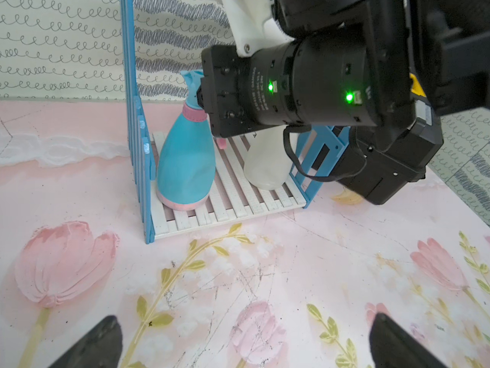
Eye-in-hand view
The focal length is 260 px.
Would the white bottle remain out ahead of the end effector after it moves 0.6 m forward? no
The white bottle, left of the hand or right of it? right
